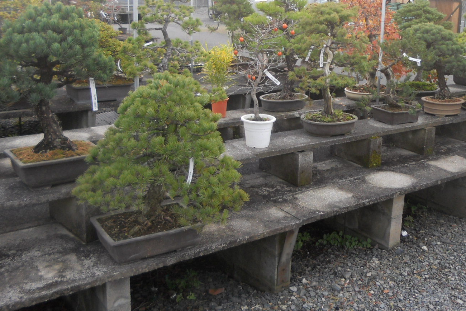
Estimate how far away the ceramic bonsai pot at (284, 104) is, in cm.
425.8
